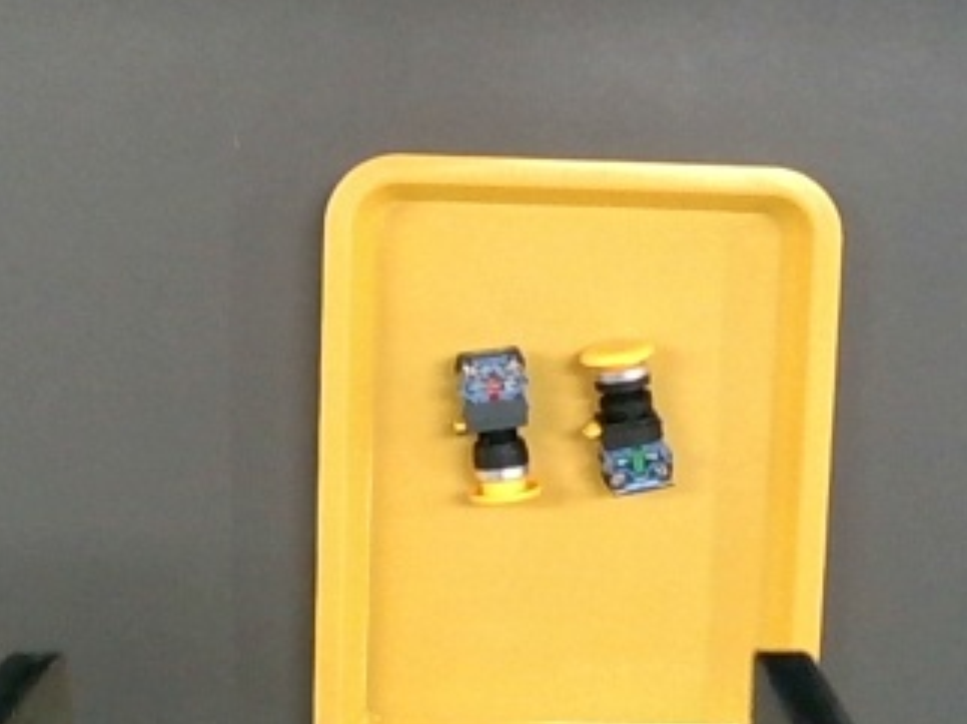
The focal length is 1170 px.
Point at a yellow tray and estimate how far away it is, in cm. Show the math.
Position in the image: (560, 641)
Edges: (320, 469), (827, 486)
Size in the image = √((827 - 320)² + (486 - 469)²) = 507 px
Physical size ≈ 26.7 cm
Depth = focal length × physical size / size in the image = 1170 × 26.7 / 507 = 61.6 cm
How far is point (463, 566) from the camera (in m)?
0.63
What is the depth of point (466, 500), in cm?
63.2
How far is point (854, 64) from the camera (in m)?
0.62
